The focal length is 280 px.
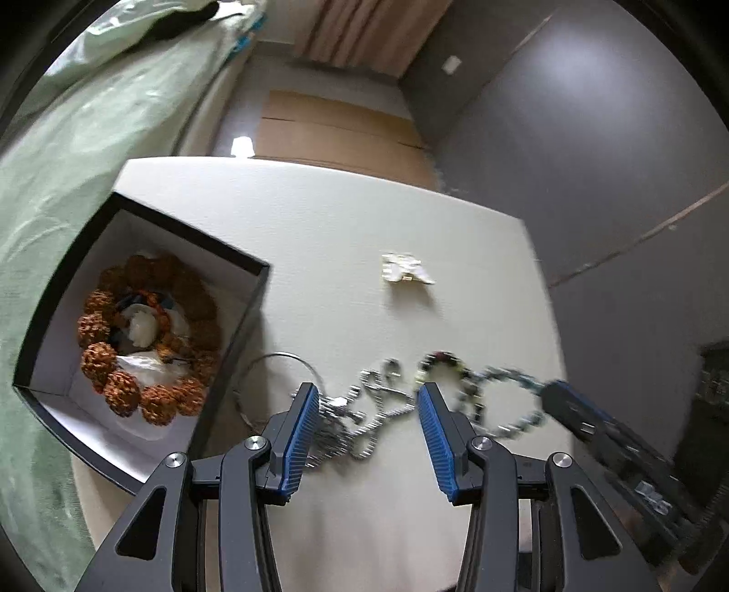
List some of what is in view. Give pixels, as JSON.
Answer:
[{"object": "thin wire hoop", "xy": [269, 364]}, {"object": "tangled silver chain", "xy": [364, 410]}, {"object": "brown beaded bracelet", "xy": [114, 387]}, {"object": "open black box", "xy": [59, 283]}]

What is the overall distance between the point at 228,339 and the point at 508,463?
139 millimetres

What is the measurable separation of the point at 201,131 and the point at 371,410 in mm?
612

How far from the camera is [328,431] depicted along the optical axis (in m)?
0.156

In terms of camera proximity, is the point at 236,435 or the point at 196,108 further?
the point at 196,108

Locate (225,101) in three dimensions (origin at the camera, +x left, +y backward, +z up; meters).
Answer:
(0.431, -0.589, 0.659)

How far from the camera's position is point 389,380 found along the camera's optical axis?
0.181 meters

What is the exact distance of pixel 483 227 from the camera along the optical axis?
269 mm

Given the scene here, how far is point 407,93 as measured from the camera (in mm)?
1095

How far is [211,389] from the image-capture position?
0.089 metres

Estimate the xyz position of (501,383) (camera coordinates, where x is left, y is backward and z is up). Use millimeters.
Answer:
(-116, -217, -57)

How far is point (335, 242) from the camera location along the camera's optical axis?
0.196 meters

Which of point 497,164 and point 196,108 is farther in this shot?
point 497,164

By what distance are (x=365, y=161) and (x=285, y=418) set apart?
958 mm

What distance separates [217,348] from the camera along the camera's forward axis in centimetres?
12.8

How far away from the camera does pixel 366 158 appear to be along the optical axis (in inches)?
34.29

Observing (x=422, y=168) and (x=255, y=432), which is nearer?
(x=255, y=432)

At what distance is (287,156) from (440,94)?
2.372 ft
